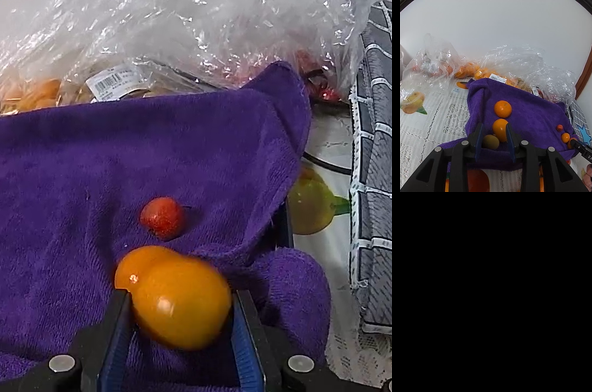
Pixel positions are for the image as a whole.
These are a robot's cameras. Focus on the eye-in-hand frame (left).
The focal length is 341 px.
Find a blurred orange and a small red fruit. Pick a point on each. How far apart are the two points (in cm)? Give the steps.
Blurred orange: pixel (183, 310), depth ≈ 10.0 cm
Small red fruit: pixel (162, 217), depth ≈ 17.3 cm
Difference in the image plane ≈ 2.9 cm
Depth difference = 17.3 − 10.0 = 7.3 cm
Distance = √(difference in the image plane² + depth difference²) = √(2.9² + 7.3²) = 7.9 cm
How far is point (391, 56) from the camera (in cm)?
20.7
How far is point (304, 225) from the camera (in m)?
0.187
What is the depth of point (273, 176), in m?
0.166
